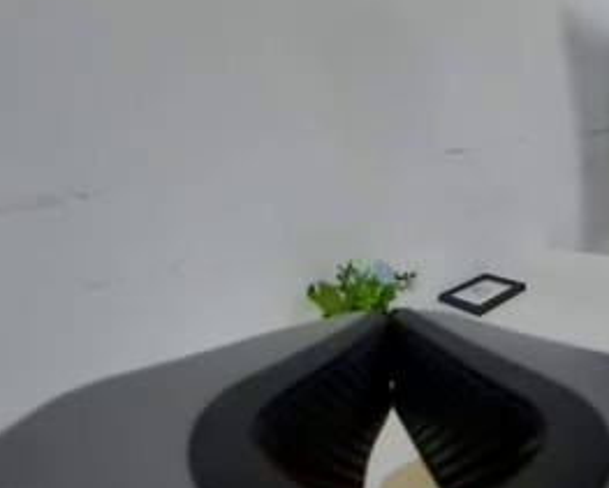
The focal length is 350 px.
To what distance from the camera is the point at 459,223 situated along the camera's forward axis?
0.698 metres

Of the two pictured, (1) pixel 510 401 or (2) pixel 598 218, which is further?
(2) pixel 598 218

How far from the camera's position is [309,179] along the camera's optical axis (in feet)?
1.828

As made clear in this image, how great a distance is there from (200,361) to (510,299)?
0.704 metres

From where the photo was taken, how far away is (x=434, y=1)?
0.576m

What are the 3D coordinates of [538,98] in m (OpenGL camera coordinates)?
(0.631, 0.372, -0.747)

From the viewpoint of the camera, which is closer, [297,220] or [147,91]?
[147,91]

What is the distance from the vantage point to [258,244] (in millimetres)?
549

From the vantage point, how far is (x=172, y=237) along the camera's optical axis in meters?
0.502

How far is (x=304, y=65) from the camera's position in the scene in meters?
0.516

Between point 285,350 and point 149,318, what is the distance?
0.475 metres

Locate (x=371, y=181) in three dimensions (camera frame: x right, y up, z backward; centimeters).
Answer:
(11.7, 10.8, -60.0)

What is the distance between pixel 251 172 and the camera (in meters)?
0.523

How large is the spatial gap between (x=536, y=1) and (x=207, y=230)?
1.061 metres

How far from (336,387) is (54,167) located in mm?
497

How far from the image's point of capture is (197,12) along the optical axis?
0.442 metres

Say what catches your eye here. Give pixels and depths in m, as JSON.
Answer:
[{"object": "bare white wall", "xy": [140, 19], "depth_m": 0.419}]

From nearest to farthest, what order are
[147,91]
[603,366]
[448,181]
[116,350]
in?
1. [603,366]
2. [147,91]
3. [116,350]
4. [448,181]
